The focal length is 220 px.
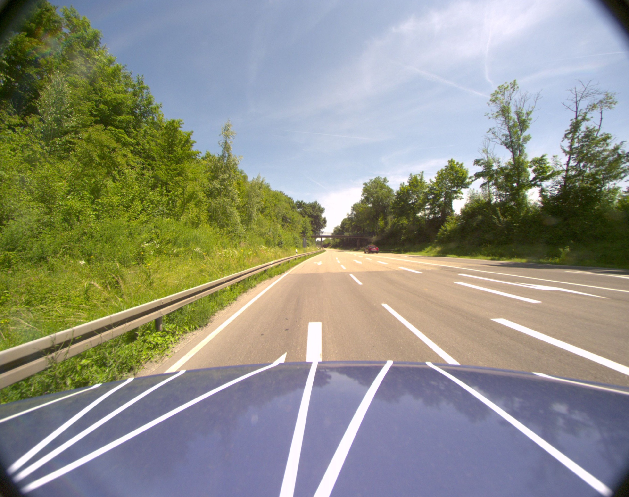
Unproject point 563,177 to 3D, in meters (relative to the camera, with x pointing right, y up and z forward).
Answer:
(20.77, 6.19, 18.55)

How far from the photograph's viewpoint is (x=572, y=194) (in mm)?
17462

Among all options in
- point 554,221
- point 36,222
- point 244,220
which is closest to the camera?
point 36,222

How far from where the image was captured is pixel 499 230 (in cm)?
2379

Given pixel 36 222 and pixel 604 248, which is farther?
pixel 604 248

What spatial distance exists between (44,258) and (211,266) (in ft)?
21.9

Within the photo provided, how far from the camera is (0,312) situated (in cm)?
423

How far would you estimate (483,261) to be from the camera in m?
18.2

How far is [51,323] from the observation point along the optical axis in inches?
171

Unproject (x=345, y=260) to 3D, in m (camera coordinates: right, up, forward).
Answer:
(3.25, -1.03, 24.30)

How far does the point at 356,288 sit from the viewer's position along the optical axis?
27.9 ft

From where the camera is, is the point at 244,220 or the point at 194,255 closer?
the point at 194,255

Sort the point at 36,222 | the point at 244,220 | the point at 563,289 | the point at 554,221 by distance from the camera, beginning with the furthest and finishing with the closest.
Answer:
the point at 244,220
the point at 554,221
the point at 563,289
the point at 36,222

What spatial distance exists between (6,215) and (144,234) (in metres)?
3.75

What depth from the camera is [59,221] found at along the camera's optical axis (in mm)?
7020

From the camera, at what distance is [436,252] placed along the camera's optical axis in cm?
3302

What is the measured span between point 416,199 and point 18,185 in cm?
4448

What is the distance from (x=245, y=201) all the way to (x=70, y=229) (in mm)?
20470

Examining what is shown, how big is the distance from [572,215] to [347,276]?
1999 centimetres

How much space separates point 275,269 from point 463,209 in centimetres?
2690

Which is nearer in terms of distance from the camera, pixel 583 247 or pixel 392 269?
pixel 392 269

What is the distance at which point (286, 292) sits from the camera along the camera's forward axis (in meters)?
8.22

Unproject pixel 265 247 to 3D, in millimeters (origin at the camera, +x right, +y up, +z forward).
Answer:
(-6242, 470, 27258)
